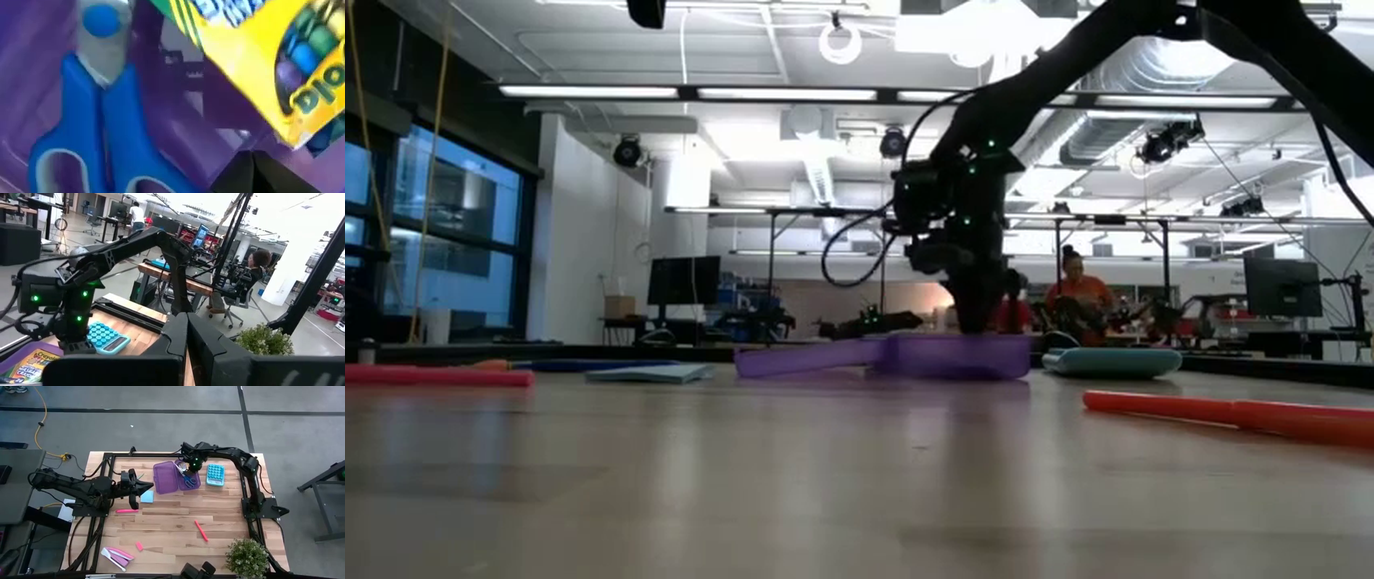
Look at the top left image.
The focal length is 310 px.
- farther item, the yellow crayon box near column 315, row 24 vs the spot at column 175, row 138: The spot at column 175, row 138
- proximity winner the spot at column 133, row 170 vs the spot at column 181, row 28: The spot at column 181, row 28
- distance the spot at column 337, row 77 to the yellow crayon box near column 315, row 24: 0.02 metres
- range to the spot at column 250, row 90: 0.10 metres
